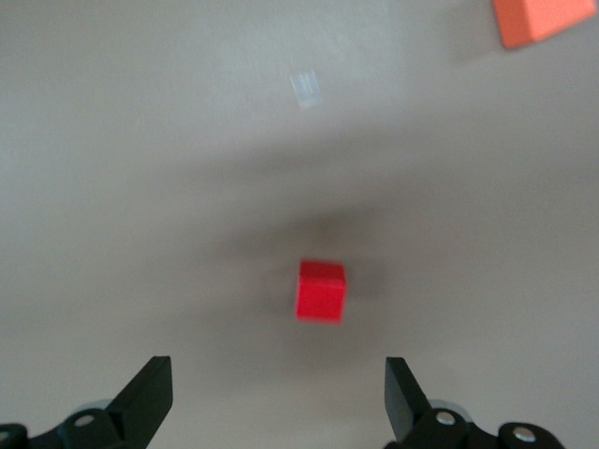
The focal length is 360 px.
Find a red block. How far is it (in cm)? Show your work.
Location: (321, 282)
Edge pixels: (318, 320), (324, 261)
Apparent size = sqrt((324 - 318)**2 + (320 - 261)**2) = 59 px
Real size ~ 6.5 cm
Distance = focal length * real size / apparent size = 360 * 6.5 / 59 = 39.7 cm
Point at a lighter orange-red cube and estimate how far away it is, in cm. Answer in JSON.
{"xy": [527, 21], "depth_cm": 29.5}
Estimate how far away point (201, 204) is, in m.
0.395
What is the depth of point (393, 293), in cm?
43.2
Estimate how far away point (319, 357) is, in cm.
46.5
